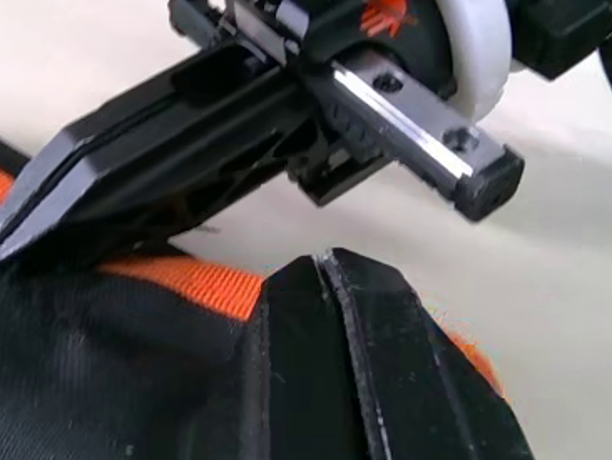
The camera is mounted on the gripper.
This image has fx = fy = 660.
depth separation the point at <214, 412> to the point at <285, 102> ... 79 mm
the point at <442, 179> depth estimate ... 124 mm
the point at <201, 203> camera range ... 150 mm
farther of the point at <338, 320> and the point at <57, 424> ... the point at <57, 424>
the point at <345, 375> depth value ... 66 mm
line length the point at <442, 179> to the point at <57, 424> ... 82 mm
